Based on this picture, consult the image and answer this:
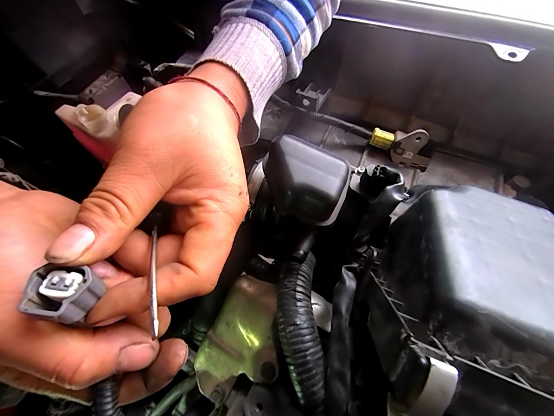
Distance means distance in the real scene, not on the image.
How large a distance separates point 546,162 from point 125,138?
46.2 centimetres

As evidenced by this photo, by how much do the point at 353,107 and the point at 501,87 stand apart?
172 millimetres

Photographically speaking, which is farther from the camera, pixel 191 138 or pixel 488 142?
pixel 488 142

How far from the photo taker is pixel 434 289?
126 mm

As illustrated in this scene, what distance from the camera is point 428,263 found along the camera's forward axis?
0.139 m

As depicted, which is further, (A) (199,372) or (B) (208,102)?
(A) (199,372)

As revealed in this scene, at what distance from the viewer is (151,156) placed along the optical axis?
0.123m

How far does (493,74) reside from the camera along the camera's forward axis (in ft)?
0.940

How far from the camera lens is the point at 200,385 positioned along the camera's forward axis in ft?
0.768

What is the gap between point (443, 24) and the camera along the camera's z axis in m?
0.282

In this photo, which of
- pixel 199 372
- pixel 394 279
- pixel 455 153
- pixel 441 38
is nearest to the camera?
pixel 394 279

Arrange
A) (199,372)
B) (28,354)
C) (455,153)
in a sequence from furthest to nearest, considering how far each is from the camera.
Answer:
(455,153)
(199,372)
(28,354)

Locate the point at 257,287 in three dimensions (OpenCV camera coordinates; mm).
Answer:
(-18, 74, 237)

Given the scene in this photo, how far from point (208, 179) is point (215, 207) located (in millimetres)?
15

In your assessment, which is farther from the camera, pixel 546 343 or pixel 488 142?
pixel 488 142

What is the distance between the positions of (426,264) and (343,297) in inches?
2.53

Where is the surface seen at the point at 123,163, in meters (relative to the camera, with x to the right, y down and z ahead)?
(-0.072, -0.021, 0.120)

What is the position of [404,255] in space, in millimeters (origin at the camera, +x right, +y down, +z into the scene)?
(84, 31, 170)

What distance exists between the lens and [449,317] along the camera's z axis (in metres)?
0.114

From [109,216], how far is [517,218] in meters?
0.232

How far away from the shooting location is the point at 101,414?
0.121 meters

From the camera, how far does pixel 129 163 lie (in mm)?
120

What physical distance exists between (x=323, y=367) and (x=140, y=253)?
13.7cm
